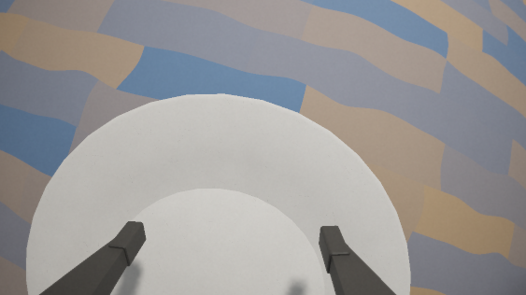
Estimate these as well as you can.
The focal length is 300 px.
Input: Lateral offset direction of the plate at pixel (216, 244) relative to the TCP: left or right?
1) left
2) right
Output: 1)
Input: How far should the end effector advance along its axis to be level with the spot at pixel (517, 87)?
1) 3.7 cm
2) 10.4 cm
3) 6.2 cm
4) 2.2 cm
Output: 2)
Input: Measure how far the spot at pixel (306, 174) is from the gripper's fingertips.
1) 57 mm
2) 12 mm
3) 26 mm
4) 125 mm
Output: 1)
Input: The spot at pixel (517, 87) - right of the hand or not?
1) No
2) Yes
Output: 2)
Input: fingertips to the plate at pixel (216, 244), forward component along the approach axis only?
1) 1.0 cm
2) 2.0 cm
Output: 2)
